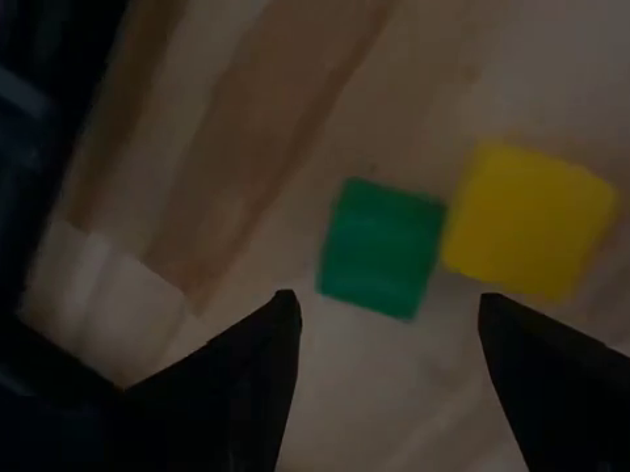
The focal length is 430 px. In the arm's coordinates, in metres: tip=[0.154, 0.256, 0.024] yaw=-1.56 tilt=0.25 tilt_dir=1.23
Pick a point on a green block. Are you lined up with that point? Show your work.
Green block: pixel (379, 247)
Going straight down, the gripper lands at: (401, 305)
Gap right in the picture ≈ -0.006 m
Gap up in the picture ≈ 0.016 m
Picture right, in the arm's axes = (cos(yaw), sin(yaw)) = (cos(-1.56), sin(-1.56)) = (0.011, -1.000)
Picture up, in the arm's axes = (-sin(yaw), cos(yaw)) = (1.000, 0.011)
Move = gap right · picture right + gap up · picture up = -0.006 · (0.011, -1.000) + 0.016 · (1.000, 0.011) = (0.016, 0.006) m
Target = tip + move = (0.154, 0.256) + (0.016, 0.006) = (0.170, 0.262) m
Length of the move = √(0.016² + 0.006²) = 0.017 m
Lined up (within 0.02 m)? 0.017 < 0.02, so yes
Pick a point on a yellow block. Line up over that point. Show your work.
Yellow block: pixel (528, 219)
Going straight down, the gripper lands at: (401, 305)
Gap right in the picture ≈ 0.027 m
Gap up in the picture ≈ 0.028 m
Picture right, in the arm's axes = (cos(yaw), sin(yaw)) = (cos(-1.56), sin(-1.56)) = (0.011, -1.000)
Picture up, in the arm's axes = (-sin(yaw), cos(yaw)) = (1.000, 0.011)
Move = gap right · picture right + gap up · picture up = 0.027 · (0.011, -1.000) + 0.028 · (1.000, 0.011) = (0.028, -0.027) m
Target = tip + move = (0.154, 0.256) + (0.028, -0.027) = (0.182, 0.229) m
Length of the move = √(0.028² + (-0.027)²) = 0.039 m
Lined up before the move (within 0.02 m)? 0.039 ≥ 0.02, so no
